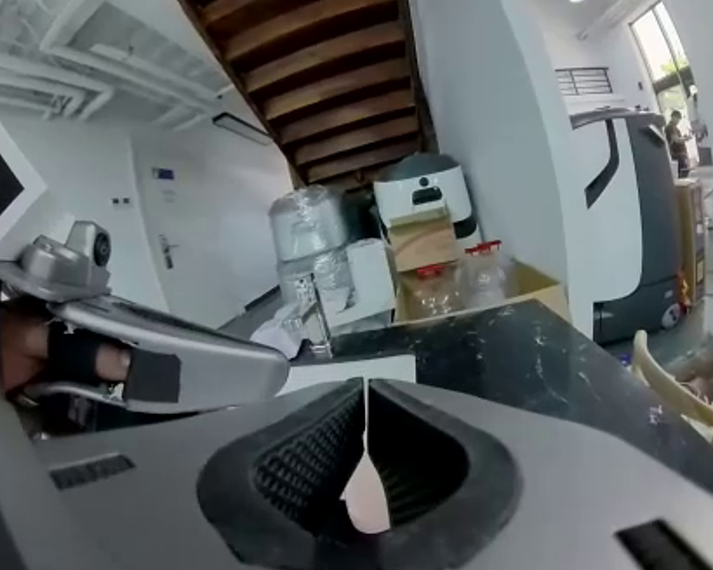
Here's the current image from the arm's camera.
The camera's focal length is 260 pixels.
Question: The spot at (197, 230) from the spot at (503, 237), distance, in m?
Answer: About 3.044 m apart.

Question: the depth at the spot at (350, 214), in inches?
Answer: Roughly 71.3 in from the viewpoint.

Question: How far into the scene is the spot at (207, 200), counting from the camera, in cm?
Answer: Depth: 290.0 cm.

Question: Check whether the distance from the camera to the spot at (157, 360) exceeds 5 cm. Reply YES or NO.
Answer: YES

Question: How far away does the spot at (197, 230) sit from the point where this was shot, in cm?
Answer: It's roughly 274.5 cm from the lens.

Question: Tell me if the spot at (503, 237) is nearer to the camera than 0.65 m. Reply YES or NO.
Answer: NO

